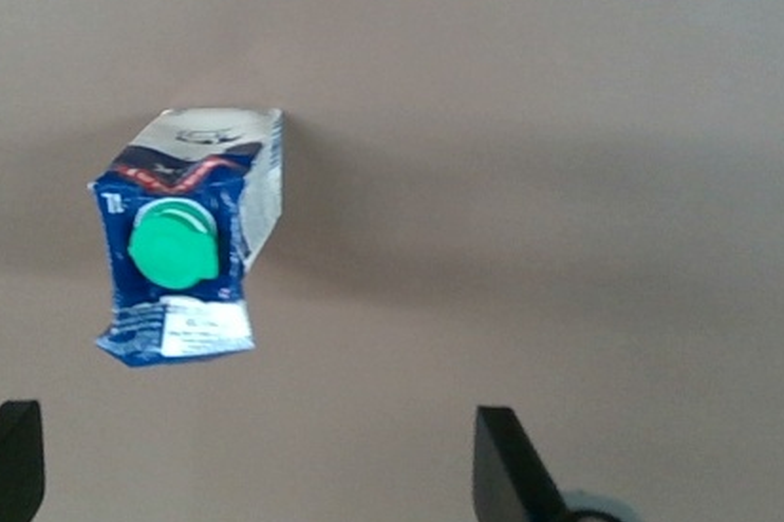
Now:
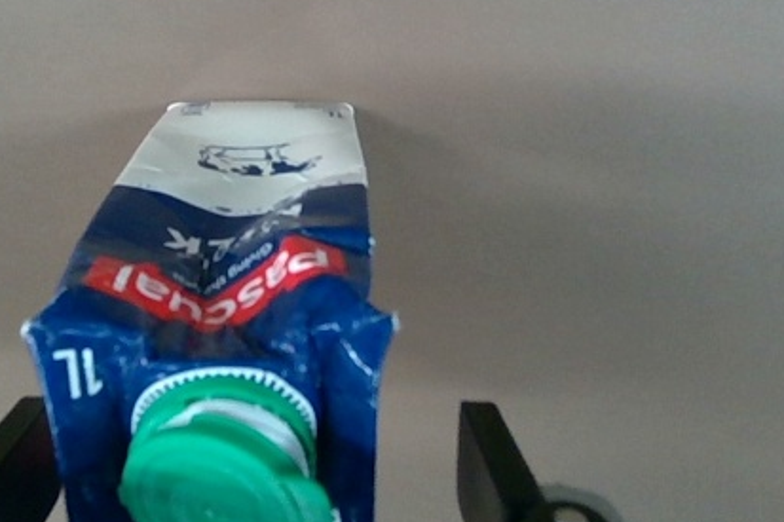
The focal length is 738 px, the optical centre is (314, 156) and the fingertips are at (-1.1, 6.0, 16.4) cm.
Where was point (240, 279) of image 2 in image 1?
[187, 177]
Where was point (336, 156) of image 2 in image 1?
[254, 133]
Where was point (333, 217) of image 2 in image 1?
[238, 152]
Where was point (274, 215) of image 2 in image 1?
[210, 155]
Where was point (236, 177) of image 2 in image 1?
[196, 145]
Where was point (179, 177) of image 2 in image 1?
[164, 143]
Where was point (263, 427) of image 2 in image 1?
[190, 219]
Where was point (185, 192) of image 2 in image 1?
[166, 150]
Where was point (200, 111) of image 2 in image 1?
[181, 113]
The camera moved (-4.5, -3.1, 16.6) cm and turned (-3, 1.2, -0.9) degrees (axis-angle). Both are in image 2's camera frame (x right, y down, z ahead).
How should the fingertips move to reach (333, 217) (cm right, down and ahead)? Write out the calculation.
Same point in image 1: (238, 152)
Lens distortion: small
Corrected for the turn = (238, 152) rotated by (3, -1.2, 0.9) degrees = (223, 112)
Parallax in x = 223 - 333 = -110 px
Pixels from centre = 223 - 314 = -91 px
Depth = (focal length · move right - pixels from centre · move ahead) / parallax = (738 · (-4.5) - (-91) · 16.6) / (-110) = (-3321 - (-1510.6)) / (-110) = -1810.4 / (-110) = 16.5 cm
Right of the camera = (x - centre x) · depth / focal length = (333 - 314) · 16.5 / 738 = 0.4 cm
Down from the camera = (y - centre y) · depth / focal length = (217 - 156) · 16.5 / 738 = 1.4 cm
Offset = (right, down, depth) - fingertips = (0.4, 1.4, 16.5) - (-1.1, 6.0, 16.4) = (1.5, -4.6, 0.1) cm
If I closed now, would that point be between the fingertips? no
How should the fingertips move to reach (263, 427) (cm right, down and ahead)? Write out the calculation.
Same point in image 1: (190, 219)
Lens distortion: small
Corrected for the turn = (190, 219) rotated by (3, -1.2, 0.9) degrees = (174, 178)
Parallax in y = 178 - 427 = -249 px
Pixels from centre = 178 - 156 = 22 px
Depth = (focal length · move down - pixels from centre · move ahead) / parallax = (738 · (-3.1) - 22 · 16.6) / (-249) = (-2287.8 - 365.2) / (-249) = -2653 / (-249) = 10.7 cm
Right of the camera = (x - centre x) · depth / focal length = (263 - 314) · 10.7 / 738 = -0.7 cm
Down from the camera = (y - centre y) · depth / focal length = (427 - 156) · 10.7 / 738 = 3.9 cm
Offset = (right, down, depth) - fingertips = (-0.7, 3.9, 10.7) - (-1.1, 6.0, 16.4) = (0.4, -2.1, -5.7) cm
If I closed now, would that point be between the fingertips? no
